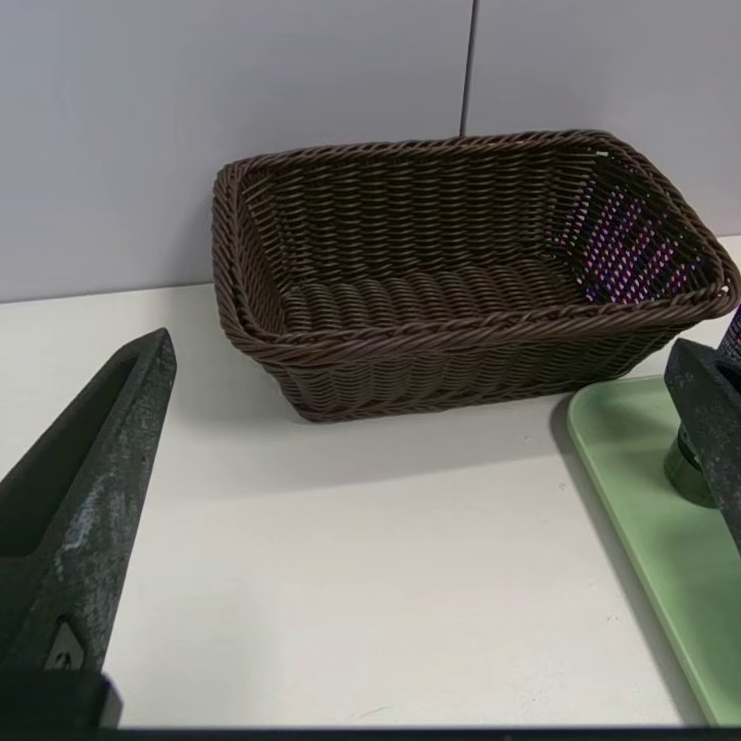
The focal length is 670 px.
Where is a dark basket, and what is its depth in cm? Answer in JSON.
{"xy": [462, 269], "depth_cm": 52.4}
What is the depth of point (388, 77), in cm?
43.9
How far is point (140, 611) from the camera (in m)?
0.339
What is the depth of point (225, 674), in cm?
31.6
